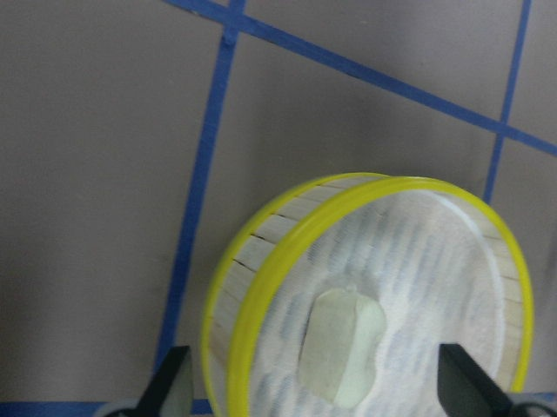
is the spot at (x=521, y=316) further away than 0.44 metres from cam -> No
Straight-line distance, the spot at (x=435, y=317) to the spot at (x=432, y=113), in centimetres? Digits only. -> 15.3
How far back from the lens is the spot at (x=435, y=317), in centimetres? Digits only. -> 29.2
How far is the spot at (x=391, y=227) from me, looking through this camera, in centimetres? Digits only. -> 26.4
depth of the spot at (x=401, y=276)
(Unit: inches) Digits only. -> 10.9
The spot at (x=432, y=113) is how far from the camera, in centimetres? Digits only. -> 30.8
